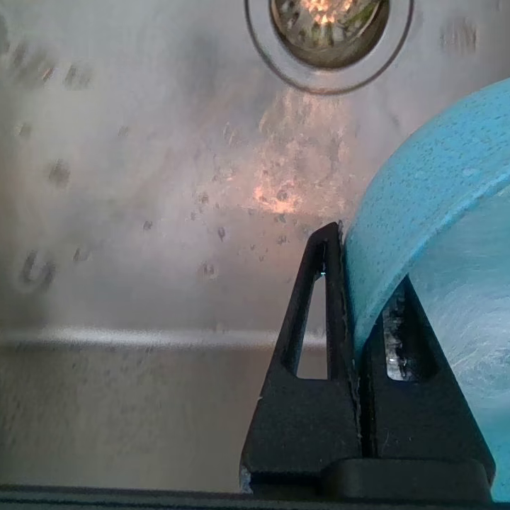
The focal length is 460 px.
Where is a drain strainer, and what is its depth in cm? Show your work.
Pixel: (328, 41)
Edge pixels: (257, 46), (399, 46)
Size in pixels = 399 - 257 = 142 px
Physical size ≈ 11.0 cm
Distance from the camera = focal length · physical size / size in pixels = 460 · 11.0 / 142 = 35.6 cm
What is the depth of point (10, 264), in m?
0.349
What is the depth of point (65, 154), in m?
0.336
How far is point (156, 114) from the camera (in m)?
0.342
